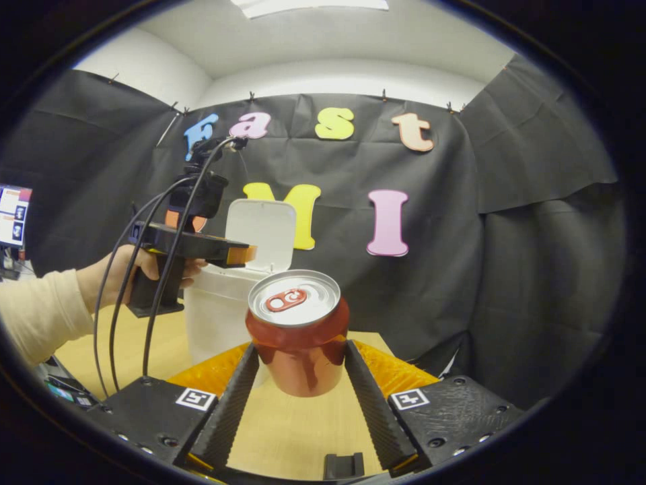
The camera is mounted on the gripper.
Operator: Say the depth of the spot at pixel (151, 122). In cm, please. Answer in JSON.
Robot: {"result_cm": 80.1}
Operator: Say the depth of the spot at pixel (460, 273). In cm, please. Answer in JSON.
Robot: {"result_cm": 77.0}
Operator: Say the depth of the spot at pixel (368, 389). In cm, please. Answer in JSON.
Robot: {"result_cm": 8.1}
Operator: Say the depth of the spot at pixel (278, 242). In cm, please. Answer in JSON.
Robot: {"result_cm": 54.3}
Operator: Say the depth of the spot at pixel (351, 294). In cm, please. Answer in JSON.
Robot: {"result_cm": 83.1}
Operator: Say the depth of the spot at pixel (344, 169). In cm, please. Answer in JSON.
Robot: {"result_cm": 90.1}
